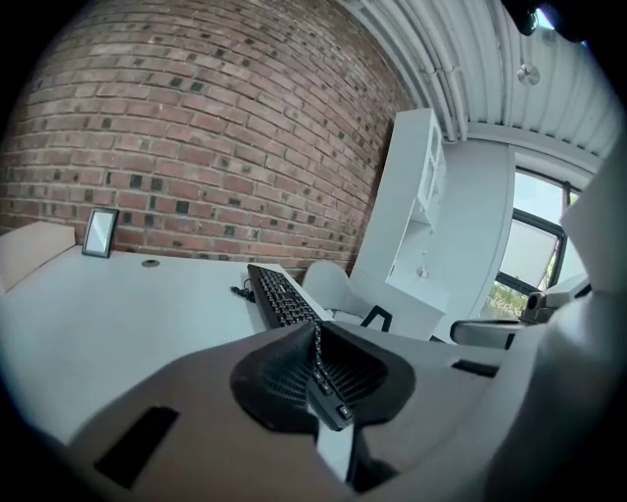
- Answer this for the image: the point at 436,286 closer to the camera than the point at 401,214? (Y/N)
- N.
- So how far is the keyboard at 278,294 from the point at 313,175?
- 22.1 in.
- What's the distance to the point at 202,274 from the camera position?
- 15.5 in.
